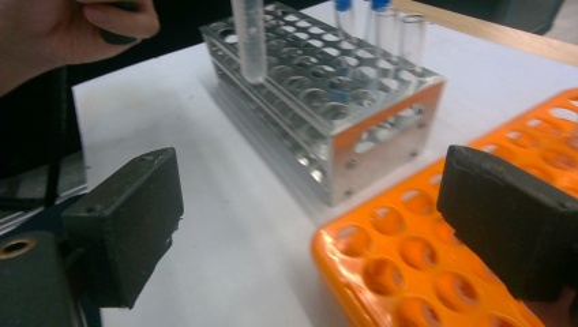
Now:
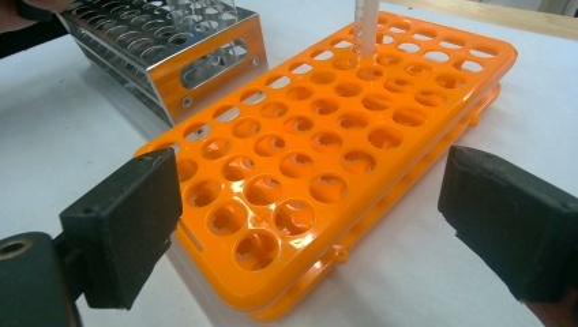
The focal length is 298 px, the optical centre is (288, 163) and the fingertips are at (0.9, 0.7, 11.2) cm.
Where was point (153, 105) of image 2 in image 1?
[311, 165]
